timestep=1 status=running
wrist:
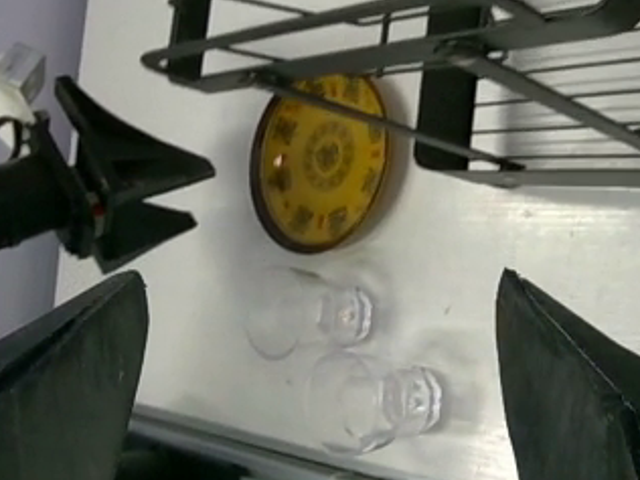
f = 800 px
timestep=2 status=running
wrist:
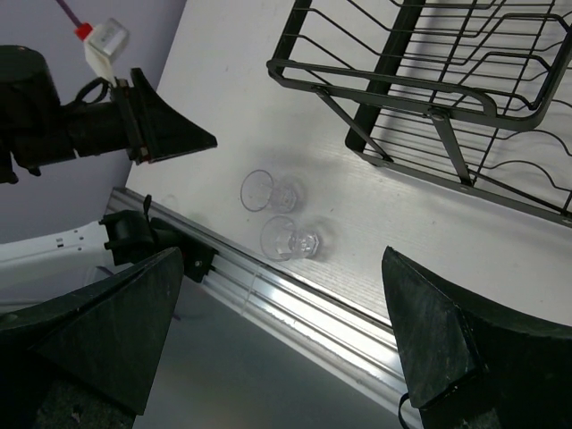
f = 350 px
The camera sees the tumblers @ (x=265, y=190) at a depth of 602 mm.
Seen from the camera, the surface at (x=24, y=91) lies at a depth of 310 mm.
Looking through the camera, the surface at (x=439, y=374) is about 90 mm away.
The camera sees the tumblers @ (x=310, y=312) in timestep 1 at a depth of 618 mm.
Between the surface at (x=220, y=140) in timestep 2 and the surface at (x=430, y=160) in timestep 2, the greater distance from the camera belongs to the surface at (x=220, y=140) in timestep 2.
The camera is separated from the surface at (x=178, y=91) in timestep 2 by 785 mm.
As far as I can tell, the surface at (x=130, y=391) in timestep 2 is 104 mm from the camera.
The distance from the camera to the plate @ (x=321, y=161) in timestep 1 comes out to 621 mm.
